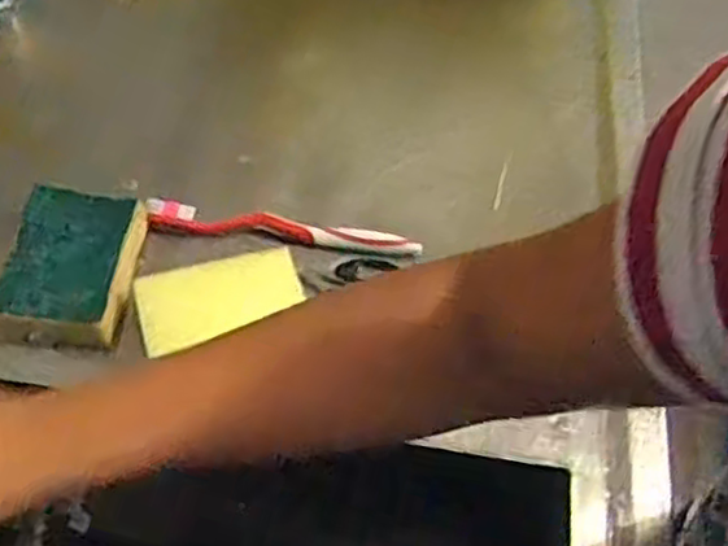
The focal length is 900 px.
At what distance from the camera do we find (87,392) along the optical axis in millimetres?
409

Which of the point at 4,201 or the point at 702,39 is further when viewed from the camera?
the point at 702,39

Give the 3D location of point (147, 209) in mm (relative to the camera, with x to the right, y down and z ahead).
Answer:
(-143, -42, 596)

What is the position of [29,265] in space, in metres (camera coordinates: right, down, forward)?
(-0.208, -0.005, 0.558)

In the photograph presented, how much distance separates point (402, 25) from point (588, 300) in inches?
18.77

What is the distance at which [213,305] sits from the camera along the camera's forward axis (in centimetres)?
55.8

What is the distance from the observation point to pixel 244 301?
0.56 meters

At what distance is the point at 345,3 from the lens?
779 mm

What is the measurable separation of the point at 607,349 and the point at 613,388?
1.9 centimetres

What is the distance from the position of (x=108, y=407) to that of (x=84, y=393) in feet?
0.05

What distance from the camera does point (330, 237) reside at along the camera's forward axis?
609 mm

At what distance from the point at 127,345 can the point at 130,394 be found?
0.489 feet

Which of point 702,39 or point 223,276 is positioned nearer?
point 223,276

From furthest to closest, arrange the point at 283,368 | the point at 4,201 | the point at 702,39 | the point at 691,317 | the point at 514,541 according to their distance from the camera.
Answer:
1. the point at 702,39
2. the point at 514,541
3. the point at 4,201
4. the point at 283,368
5. the point at 691,317

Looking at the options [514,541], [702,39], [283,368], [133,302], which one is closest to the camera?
[283,368]

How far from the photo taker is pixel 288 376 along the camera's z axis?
0.40 m

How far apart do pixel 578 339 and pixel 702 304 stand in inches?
3.41

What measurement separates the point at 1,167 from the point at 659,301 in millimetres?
512

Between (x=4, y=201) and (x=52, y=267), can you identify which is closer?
(x=52, y=267)

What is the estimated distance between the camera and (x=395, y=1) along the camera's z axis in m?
0.77

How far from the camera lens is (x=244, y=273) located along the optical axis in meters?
0.56

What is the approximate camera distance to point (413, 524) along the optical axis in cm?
72.7

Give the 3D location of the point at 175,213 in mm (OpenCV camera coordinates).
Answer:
(-126, -40, 604)
